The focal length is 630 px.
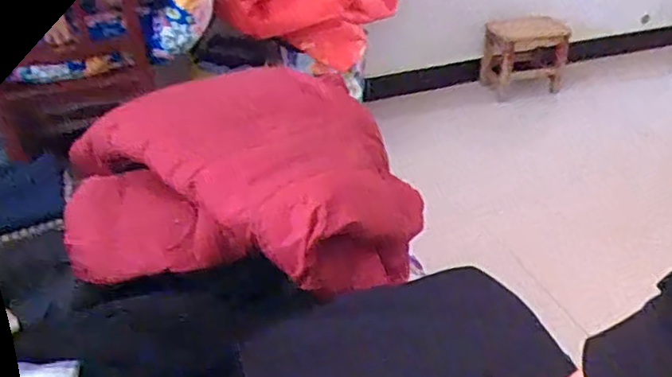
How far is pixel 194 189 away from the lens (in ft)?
2.552

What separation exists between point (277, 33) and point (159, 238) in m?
1.150

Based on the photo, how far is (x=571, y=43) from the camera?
2516 millimetres

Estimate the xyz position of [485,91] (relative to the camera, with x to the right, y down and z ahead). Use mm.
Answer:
(560, -366, 2366)

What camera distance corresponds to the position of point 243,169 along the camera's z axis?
75.4cm

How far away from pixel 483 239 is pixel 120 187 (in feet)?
5.512

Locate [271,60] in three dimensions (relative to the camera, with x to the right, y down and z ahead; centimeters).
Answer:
(-19.7, -38.9, 191.9)

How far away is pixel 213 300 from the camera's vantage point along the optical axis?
74.6 centimetres

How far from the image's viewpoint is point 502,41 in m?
2.314

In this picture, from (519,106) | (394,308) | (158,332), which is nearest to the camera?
(394,308)

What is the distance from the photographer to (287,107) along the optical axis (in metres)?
0.884

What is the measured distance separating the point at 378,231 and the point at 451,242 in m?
1.436

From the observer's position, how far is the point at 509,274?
2.492 m

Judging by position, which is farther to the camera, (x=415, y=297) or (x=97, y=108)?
(x=97, y=108)

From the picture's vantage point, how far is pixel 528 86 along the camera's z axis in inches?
95.68

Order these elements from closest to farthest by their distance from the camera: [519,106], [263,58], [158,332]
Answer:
1. [158,332]
2. [263,58]
3. [519,106]

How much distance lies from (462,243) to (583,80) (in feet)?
3.438

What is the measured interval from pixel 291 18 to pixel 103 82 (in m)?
0.538

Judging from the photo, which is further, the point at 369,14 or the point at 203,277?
the point at 369,14

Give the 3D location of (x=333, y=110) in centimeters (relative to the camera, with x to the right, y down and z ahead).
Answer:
(-0.4, -11.3, 92.0)

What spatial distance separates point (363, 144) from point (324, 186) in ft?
0.580

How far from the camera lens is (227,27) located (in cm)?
172.7

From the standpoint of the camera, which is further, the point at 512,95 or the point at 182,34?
the point at 512,95
